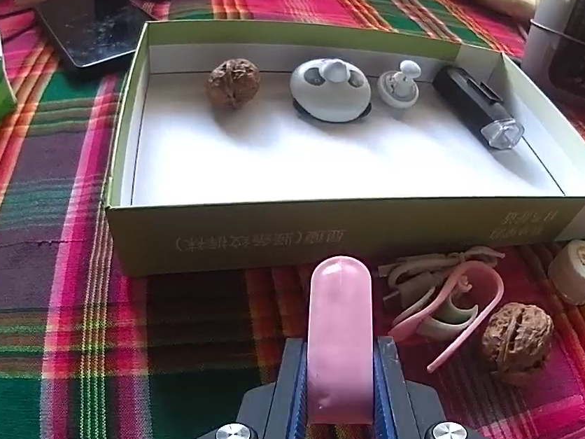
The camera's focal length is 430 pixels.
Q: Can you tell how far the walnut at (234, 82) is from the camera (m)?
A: The camera is 0.201m from the walnut at (234, 82).
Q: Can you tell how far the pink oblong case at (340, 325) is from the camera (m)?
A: The camera is 0.116m from the pink oblong case at (340, 325).
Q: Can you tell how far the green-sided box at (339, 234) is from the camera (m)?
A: The camera is 0.154m from the green-sided box at (339, 234).
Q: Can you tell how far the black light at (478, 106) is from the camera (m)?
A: The camera is 0.244m from the black light at (478, 106).
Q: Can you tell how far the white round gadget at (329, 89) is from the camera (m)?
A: The camera is 0.221m from the white round gadget at (329, 89).
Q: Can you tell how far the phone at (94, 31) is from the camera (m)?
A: The camera is 0.240m from the phone at (94, 31).
